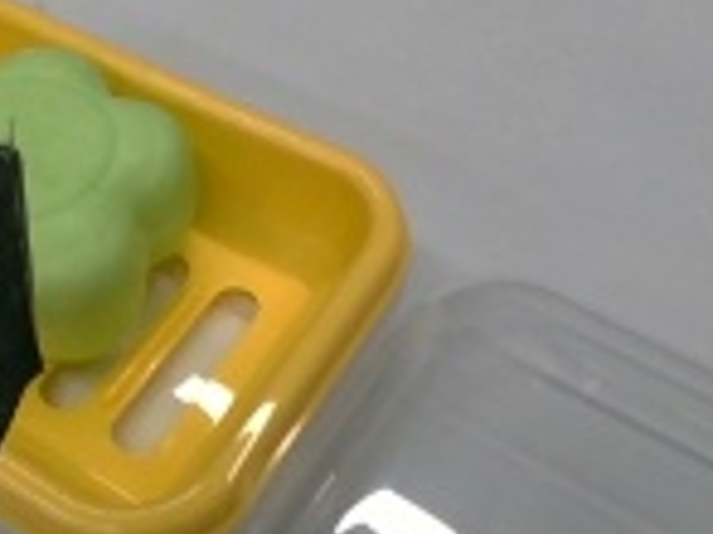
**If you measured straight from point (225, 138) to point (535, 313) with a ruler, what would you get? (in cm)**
7.7

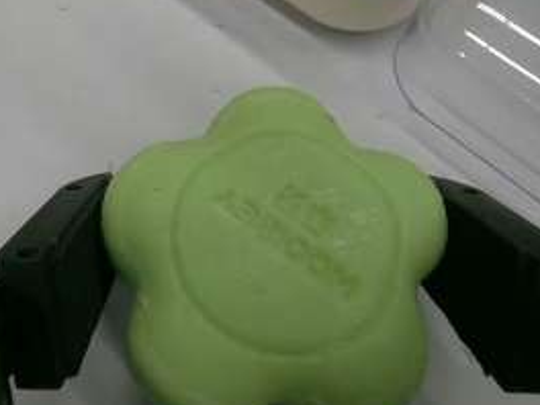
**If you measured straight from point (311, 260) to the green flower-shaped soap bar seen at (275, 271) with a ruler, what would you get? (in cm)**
0.6

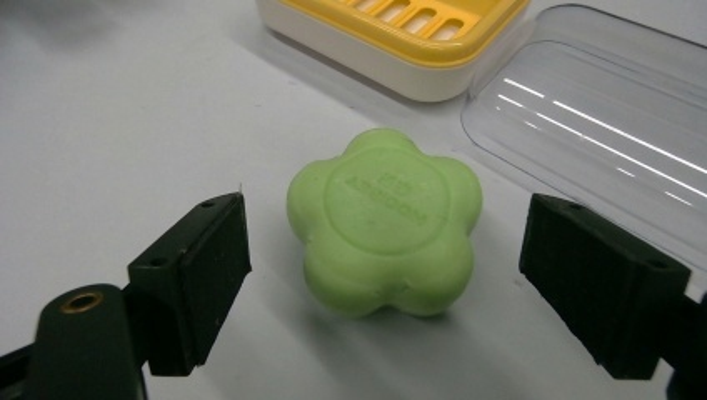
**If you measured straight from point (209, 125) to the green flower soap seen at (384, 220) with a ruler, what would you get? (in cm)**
11.2

